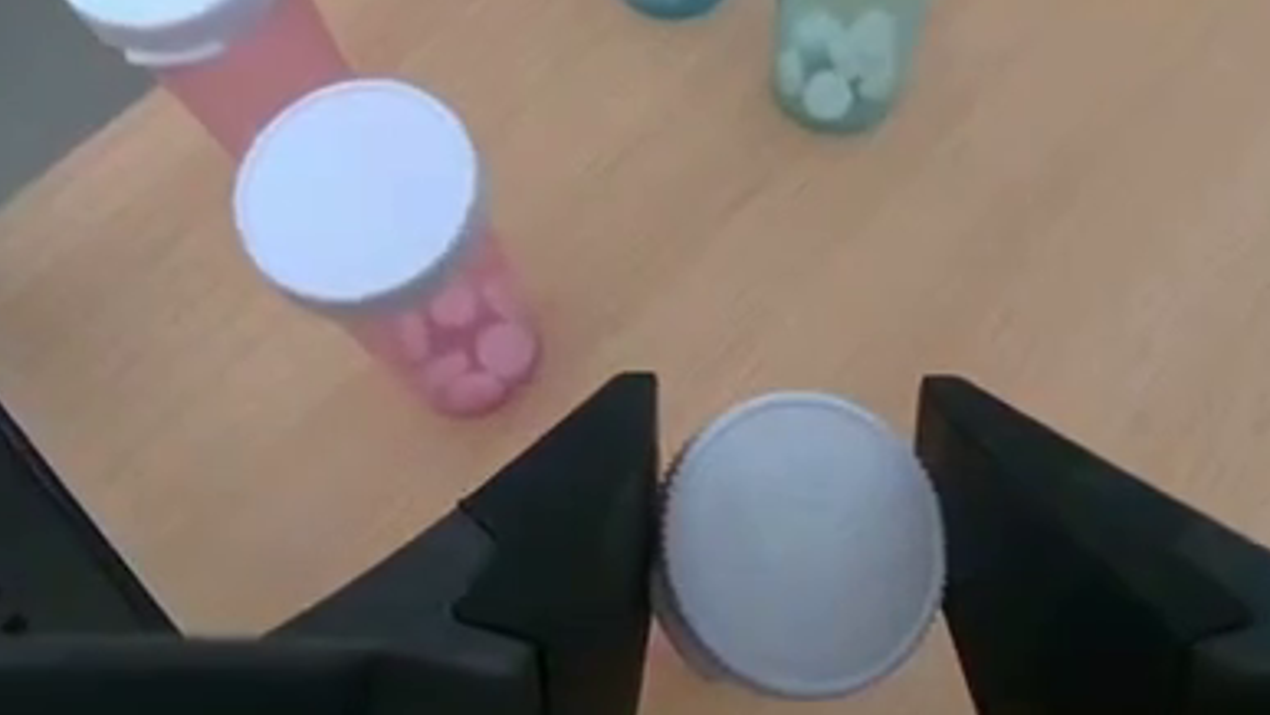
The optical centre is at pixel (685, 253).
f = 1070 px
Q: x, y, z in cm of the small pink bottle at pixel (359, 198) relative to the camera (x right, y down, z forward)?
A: (-3.3, -0.6, 10.9)
